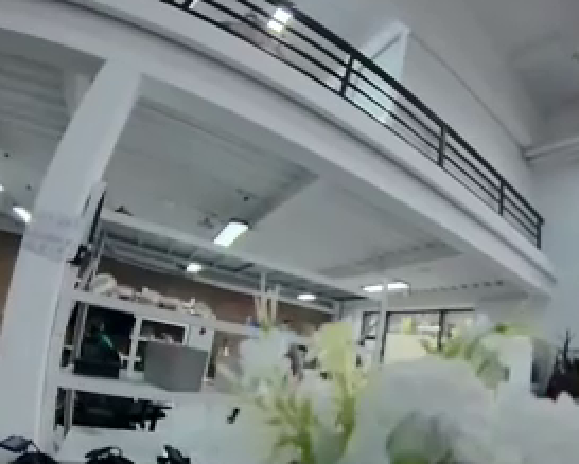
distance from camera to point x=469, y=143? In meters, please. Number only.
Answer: 3.78
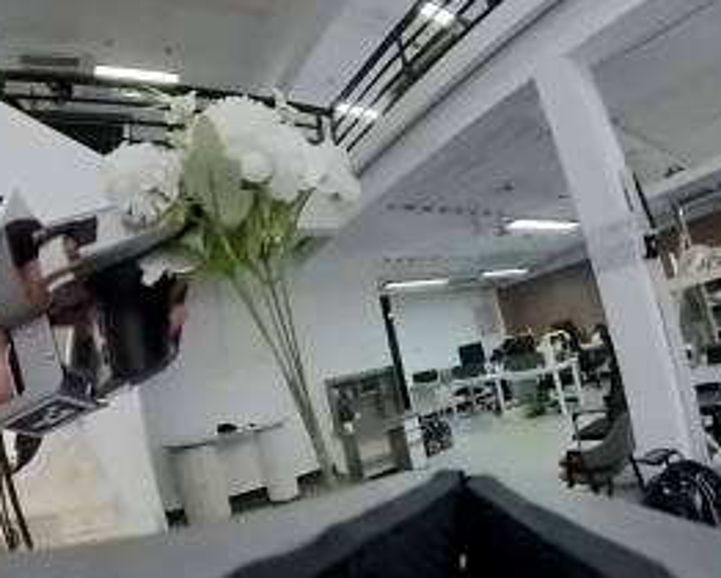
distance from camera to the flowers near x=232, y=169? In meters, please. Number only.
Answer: 0.24
